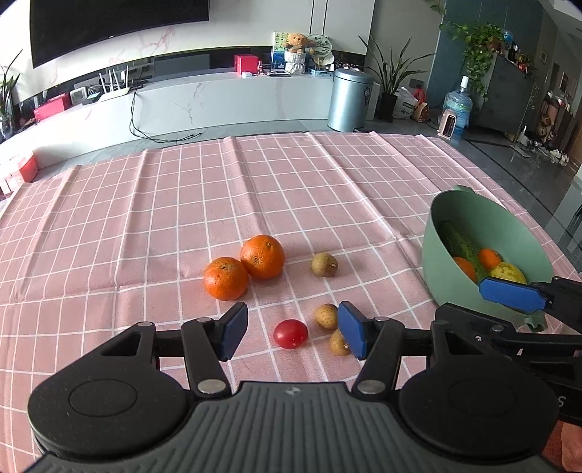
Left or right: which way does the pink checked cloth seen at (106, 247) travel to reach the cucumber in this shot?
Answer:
right
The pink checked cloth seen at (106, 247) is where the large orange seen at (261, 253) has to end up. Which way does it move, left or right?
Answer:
left
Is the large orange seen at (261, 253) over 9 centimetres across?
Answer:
No.
